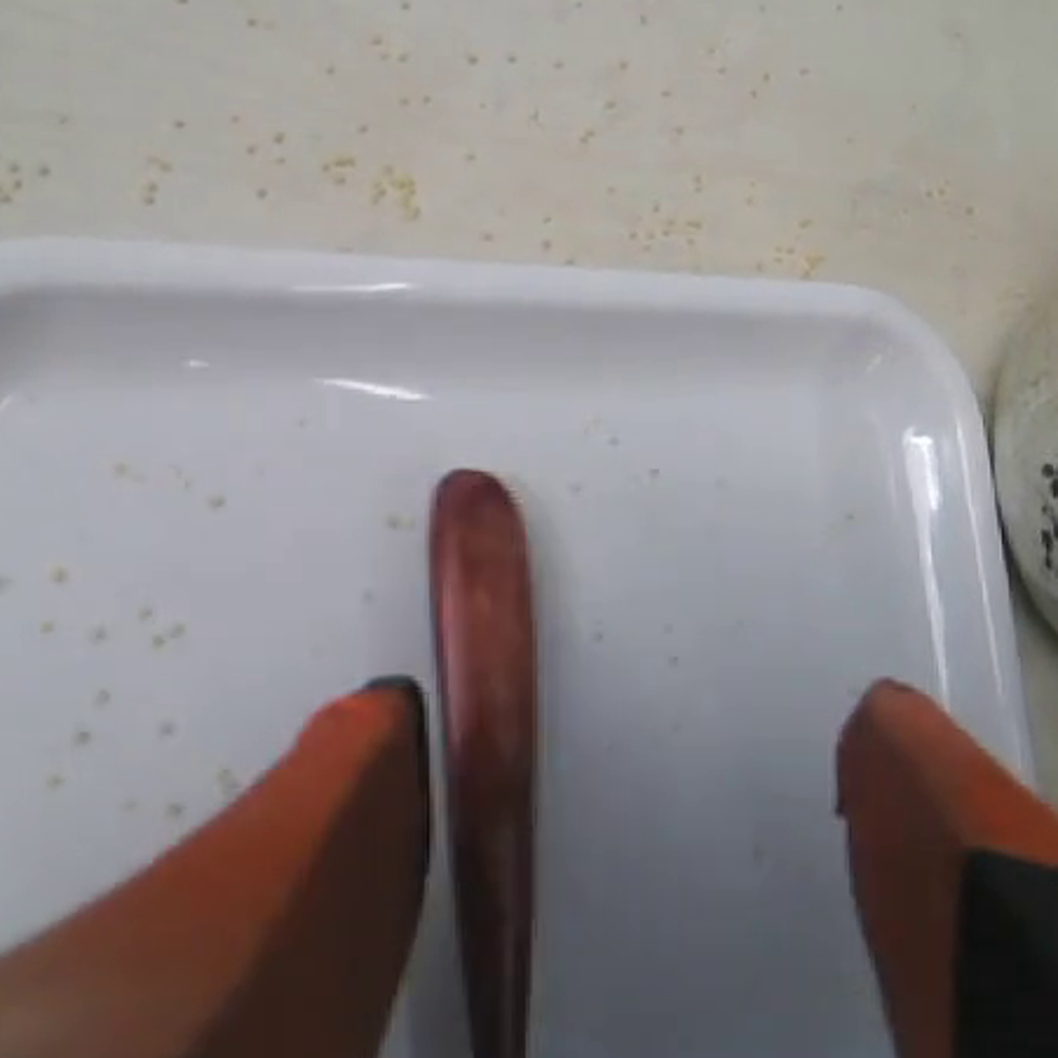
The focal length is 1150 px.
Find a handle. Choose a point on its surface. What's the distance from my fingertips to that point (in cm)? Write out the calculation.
Where the fingertips would meet: at (652, 762), depth ≈ 12.0 cm
Handle: at (482, 721), depth ≈ 16.4 cm
Forward = object depth − fingertip depth = 16.4 − 12.0 = 4.4 cm
Right of the fingertips ≈ -2.4 cm
Down from the fingertips ≈ 0.6 cm
Total distance = √(forward² + right² + down²) = √(4.4² + (-2.4)² + 0.6²) = 5.0 cm
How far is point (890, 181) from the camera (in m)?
0.245
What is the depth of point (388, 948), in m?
0.104
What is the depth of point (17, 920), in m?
0.142
